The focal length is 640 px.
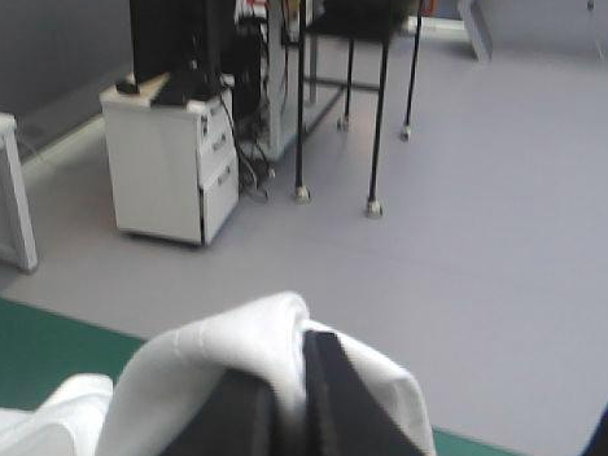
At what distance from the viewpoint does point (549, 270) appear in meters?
2.481

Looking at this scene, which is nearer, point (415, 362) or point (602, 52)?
point (415, 362)

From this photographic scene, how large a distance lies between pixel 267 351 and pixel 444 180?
10.006 feet

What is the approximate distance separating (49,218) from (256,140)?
0.969 m

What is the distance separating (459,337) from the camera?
2.137 meters

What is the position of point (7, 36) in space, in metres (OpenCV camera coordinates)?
(-1.355, -0.873, 2.878)

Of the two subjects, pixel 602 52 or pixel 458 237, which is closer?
pixel 458 237

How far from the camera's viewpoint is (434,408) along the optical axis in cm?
187.3

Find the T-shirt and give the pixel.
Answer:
[196, 380]

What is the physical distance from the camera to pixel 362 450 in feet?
0.262

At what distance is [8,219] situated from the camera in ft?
7.673

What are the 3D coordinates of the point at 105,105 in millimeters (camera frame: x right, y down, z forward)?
(-730, -451, 2329)

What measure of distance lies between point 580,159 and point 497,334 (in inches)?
60.25

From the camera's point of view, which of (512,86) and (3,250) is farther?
(512,86)

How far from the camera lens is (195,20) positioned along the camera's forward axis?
2305mm

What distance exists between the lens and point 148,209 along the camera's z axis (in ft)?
8.250

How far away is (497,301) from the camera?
230.9cm

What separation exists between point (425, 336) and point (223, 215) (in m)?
0.990
